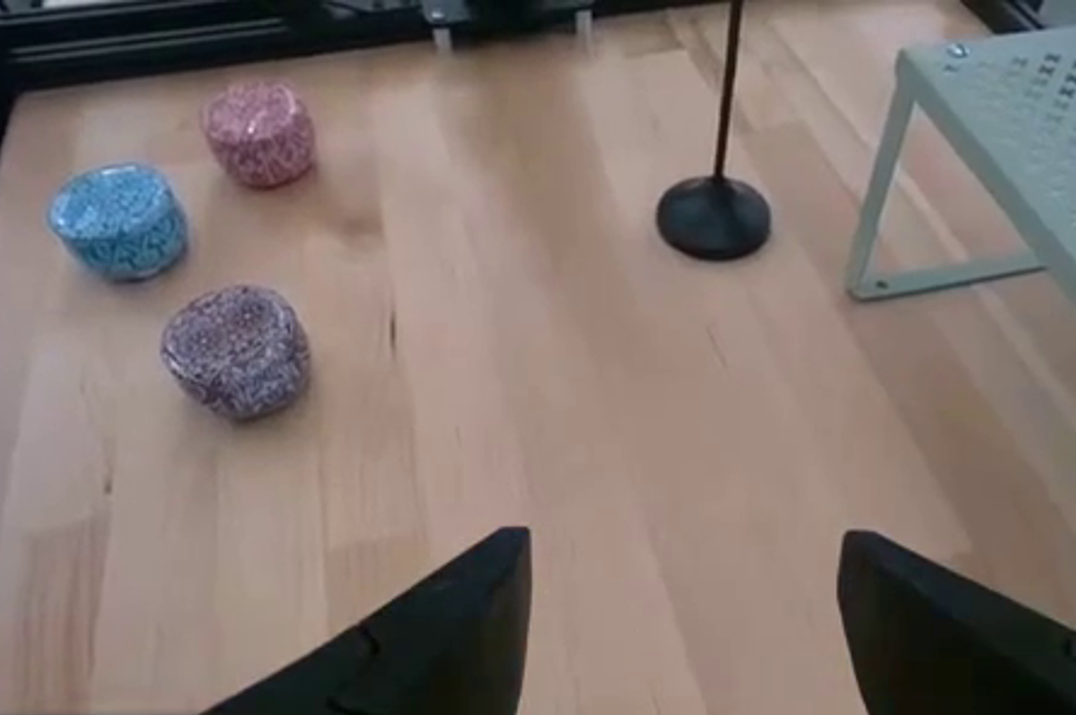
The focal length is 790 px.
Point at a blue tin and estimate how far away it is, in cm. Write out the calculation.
Location: (117, 213)
Edge pixels: (92, 170), (145, 276)
Size in pixels = √((145 - 92)² + (276 - 170)²) = 119 px
Physical size ≈ 6.6 cm
Depth = focal length × physical size / size in pixels = 790 × 6.6 / 119 = 43.8 cm
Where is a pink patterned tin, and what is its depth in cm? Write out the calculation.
Location: (255, 117)
Edge pixels: (258, 83), (258, 187)
Size in pixels = 187 - 83 = 104 px
Physical size ≈ 6.4 cm
Depth = focal length × physical size / size in pixels = 790 × 6.4 / 104 = 48.6 cm
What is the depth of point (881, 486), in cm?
37.1
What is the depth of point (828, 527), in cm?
35.7
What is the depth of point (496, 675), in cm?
8.7
